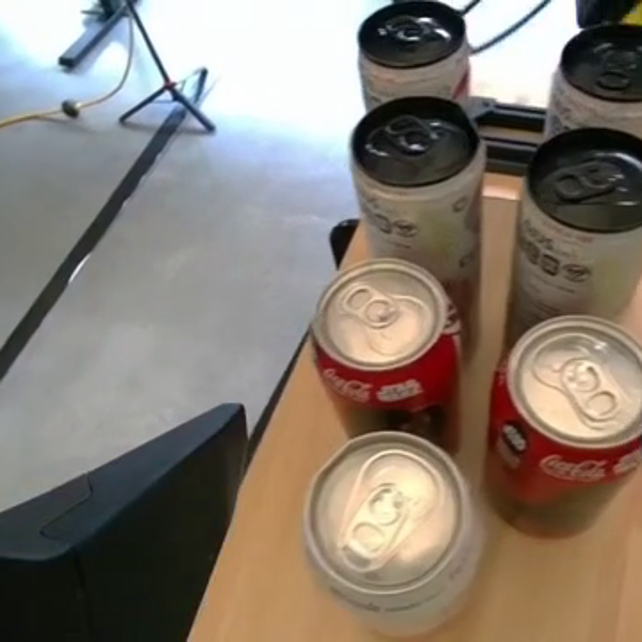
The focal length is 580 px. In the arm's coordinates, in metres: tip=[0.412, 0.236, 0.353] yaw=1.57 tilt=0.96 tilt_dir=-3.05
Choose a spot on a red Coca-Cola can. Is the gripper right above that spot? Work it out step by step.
Red Coca-Cola can: pixel (386, 323)
Where the gripper would land: (453, 547)
Error right in the image ≈ -0.021 m
Error up in the image ≈ 0.085 m
Image right, in the arm's axes = (cos(yaw), sin(yaw)) = (cos(1.57), sin(1.57)) = (0.001, 1.000)
Image up, in the arm's axes = (-sin(yaw), cos(yaw)) = (-1.000, 0.001)
Move = error right × image right + error up × image up = -0.021 × (0.001, 1.000) + 0.085 × (-1.000, 0.001) = (-0.085, -0.021) m
Goal = tip + move = (0.412, 0.236) + (-0.085, -0.021) = (0.327, 0.215) m
Distance to move = √((-0.085)² + (-0.021)²) = 0.088 m
Lined up (within 0.02 m)? 0.088 ≥ 0.02, so no
